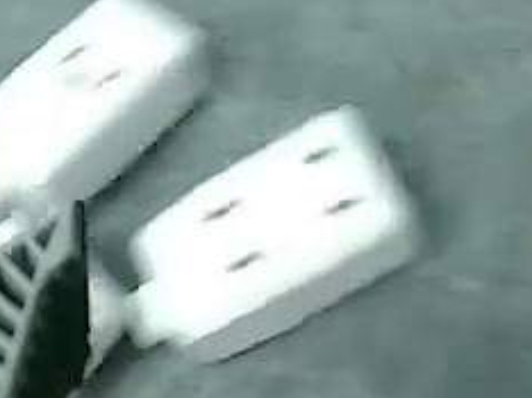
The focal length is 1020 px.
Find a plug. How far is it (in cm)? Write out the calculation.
Pixel: (296, 226)
Edge pixels: (218, 176), (301, 320)
Span in the image = √((301 − 218)² + (320 − 176)²) = 166 px
Actual span ≈ 3.3 cm
Depth = focal length × actual span ÷ span in the image = 1020 × 3.3 ÷ 166 = 20.3 cm
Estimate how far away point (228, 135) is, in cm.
23.9
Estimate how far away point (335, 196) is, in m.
0.20
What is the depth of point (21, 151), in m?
0.22
